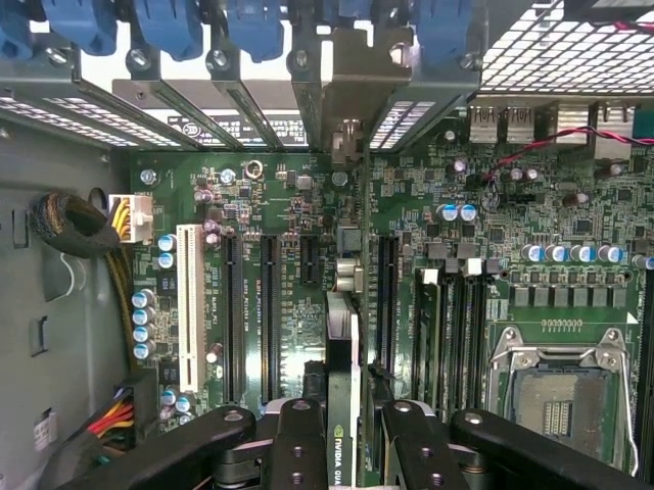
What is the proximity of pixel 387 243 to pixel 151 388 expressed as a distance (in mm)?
146

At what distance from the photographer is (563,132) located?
15.7 cm

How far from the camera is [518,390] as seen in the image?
217 millimetres

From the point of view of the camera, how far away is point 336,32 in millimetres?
98

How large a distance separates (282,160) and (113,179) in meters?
0.087

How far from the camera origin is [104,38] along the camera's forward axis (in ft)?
0.303

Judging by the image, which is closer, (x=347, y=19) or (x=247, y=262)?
(x=347, y=19)

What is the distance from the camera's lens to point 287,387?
0.717ft

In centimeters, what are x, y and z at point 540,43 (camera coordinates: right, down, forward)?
(6.5, -6.3, 12.1)

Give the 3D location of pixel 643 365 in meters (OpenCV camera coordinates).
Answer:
(0.173, 0.063, 0.217)

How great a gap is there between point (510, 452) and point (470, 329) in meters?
0.133

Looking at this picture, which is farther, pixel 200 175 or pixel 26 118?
pixel 200 175

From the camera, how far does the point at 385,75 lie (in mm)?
100

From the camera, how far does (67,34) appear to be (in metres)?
0.090

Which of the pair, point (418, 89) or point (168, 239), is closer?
point (418, 89)

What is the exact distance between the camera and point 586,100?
0.569ft

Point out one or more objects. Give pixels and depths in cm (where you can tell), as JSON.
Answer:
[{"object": "thin dark gpu", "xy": [342, 342]}, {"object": "motherboard", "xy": [272, 214], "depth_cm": 21.2}]

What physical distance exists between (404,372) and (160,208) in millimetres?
156
